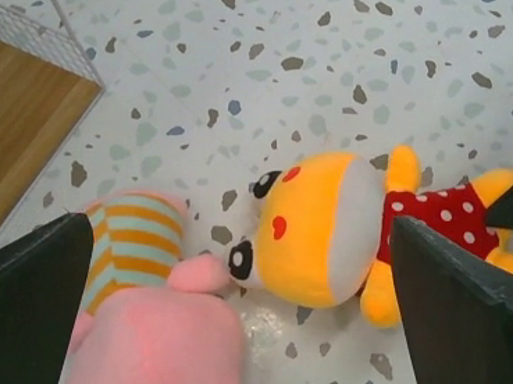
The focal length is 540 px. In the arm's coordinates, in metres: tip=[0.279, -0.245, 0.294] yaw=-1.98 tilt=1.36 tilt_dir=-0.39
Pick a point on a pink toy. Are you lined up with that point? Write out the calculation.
Pink toy: at (159, 355)
Spot straight below the gripper: (278, 360)
Gap right in the picture: about -0.067 m
Gap up in the picture: about -0.007 m
Picture right, in the arm's axes = (cos(yaw), sin(yaw)) = (cos(-1.98), sin(-1.98)) = (-0.398, -0.917)
Picture up, in the arm's axes = (-sin(yaw), cos(yaw)) = (0.917, -0.398)
Move = gap right * picture right + gap up * picture up = -0.067 * (-0.398, -0.917) + (-0.007) * (0.917, -0.398) = (0.020, 0.064) m
Goal = tip + move = (0.279, -0.245) + (0.020, 0.064) = (0.299, -0.181) m
Length of the move = sqrt(0.020^2 + 0.064^2) = 0.067 m
Lined up (within 0.02 m)? 0.067 >= 0.02, so no
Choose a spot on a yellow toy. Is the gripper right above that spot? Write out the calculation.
Yellow toy: at (317, 251)
Spot straight below the gripper: (278, 360)
Gap right in the picture: about 0.028 m
Gap up in the picture: about 0.054 m
Picture right, in the arm's axes = (cos(yaw), sin(yaw)) = (cos(-1.98), sin(-1.98)) = (-0.398, -0.917)
Picture up, in the arm's axes = (-sin(yaw), cos(yaw)) = (0.917, -0.398)
Move = gap right * picture right + gap up * picture up = 0.028 * (-0.398, -0.917) + 0.054 * (0.917, -0.398) = (0.038, -0.047) m
Goal = tip + move = (0.279, -0.245) + (0.038, -0.047) = (0.317, -0.292) m
Length of the move = sqrt(0.038^2 + (-0.047)^2) = 0.060 m
Lined up (within 0.02 m)? 0.060 >= 0.02, so no
